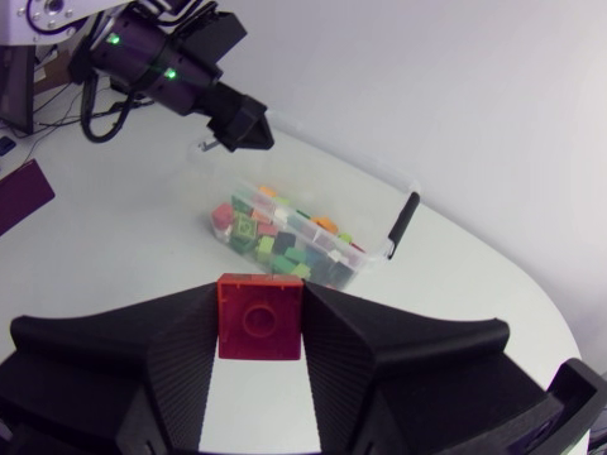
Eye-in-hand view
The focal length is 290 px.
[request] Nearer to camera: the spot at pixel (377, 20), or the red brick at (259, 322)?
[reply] the red brick at (259, 322)
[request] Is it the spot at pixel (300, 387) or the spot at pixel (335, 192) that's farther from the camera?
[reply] the spot at pixel (335, 192)
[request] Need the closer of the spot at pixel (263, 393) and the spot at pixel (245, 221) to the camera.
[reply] the spot at pixel (263, 393)
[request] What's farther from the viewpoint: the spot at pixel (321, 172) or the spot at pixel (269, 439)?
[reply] the spot at pixel (321, 172)
